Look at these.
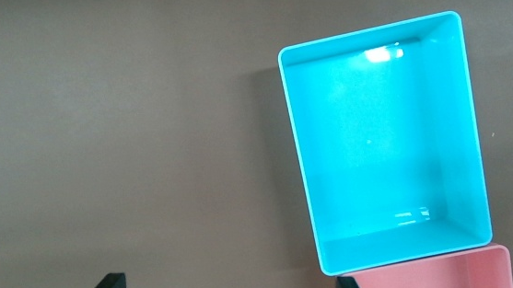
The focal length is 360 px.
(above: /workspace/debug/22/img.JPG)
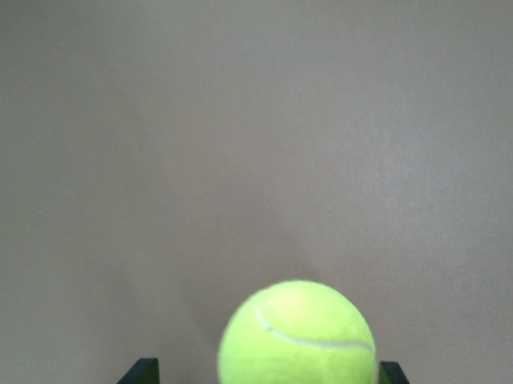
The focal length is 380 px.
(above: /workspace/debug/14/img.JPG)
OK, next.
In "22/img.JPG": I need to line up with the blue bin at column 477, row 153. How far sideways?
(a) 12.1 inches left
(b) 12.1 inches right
b
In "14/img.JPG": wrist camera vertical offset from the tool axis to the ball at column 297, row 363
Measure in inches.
0.4 inches up
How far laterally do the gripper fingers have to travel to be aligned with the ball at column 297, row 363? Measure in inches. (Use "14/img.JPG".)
0.4 inches right
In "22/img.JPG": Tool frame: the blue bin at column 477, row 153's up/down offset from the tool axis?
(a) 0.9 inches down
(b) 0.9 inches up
b
